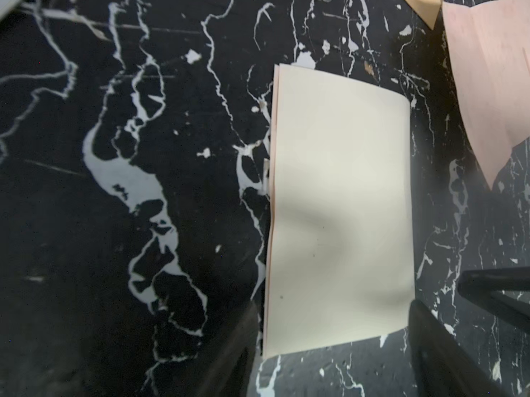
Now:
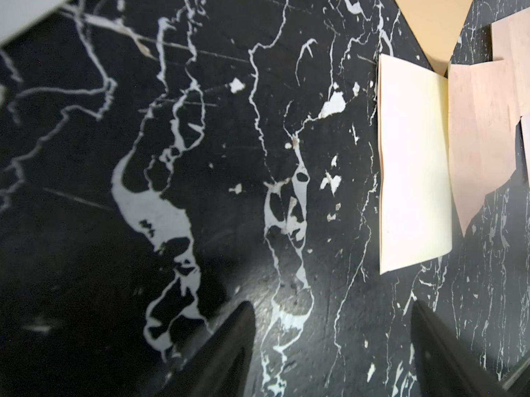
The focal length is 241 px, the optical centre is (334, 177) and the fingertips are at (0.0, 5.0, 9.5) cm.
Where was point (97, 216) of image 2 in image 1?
[73, 182]
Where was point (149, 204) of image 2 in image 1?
[120, 170]
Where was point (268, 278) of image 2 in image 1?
[250, 238]
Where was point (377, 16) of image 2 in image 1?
out of view
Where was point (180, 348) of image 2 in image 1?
[166, 302]
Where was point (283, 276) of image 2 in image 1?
[265, 236]
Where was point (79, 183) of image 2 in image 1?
[54, 154]
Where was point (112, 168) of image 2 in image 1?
[82, 140]
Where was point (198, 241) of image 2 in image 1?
[171, 203]
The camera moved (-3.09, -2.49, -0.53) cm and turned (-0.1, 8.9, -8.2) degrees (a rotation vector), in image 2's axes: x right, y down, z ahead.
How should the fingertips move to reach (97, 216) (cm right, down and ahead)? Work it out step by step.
Same point in image 1: (73, 182)
Lens distortion: small
Corrected for the turn = (73, 182) rotated by (0.1, -8.9, 8.2) degrees = (-23, 134)
Shift in x = -23 - 97 = -120 px
Pixels from centre = -23 - 334 = -357 px
Depth = (focal length * move right - pixels from centre * move ahead) / shift = (241 * (-3.09) - (-357) * (-0.53)) / (-120) = (-744.69 - 189.21) / (-120) = -933.9 / (-120) = 7.8 cm
Right of the camera = (x - centre x) * depth / focal length = (97 - 334) * 7.8 / 241 = -7.7 cm
Down from the camera = (y - centre y) * depth / focal length = (216 - 177) * 7.8 / 241 = 1.3 cm
From the fingertips = (right, down, depth) - fingertips = (-7.7, 1.3, 7.8) - (0.0, 5.0, 9.5) = (-7.7, -3.7, -1.7) cm
Between the fingers? no
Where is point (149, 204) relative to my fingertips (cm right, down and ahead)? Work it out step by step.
Same point in image 1: (120, 170)
Lens distortion: small
Corrected for the turn = (120, 170) rotated by (0.1, -8.9, 8.2) degrees = (46, 130)
Shift in x = 46 - 149 = -103 px
Pixels from centre = 46 - 334 = -288 px
Depth = (focal length * move right - pixels from centre * move ahead) / shift = (241 * (-3.09) - (-288) * (-0.53)) / (-103) = (-744.69 - 152.64) / (-103) = -897.33 / (-103) = 8.7 cm
Right of the camera = (x - centre x) * depth / focal length = (149 - 334) * 8.7 / 241 = -6.7 cm
Down from the camera = (y - centre y) * depth / focal length = (204 - 177) * 8.7 / 241 = 1.0 cm
From the fingertips = (right, down, depth) - fingertips = (-6.7, 1.0, 8.7) - (0.0, 5.0, 9.5) = (-6.7, -4.0, -0.8) cm
Between the fingers? no
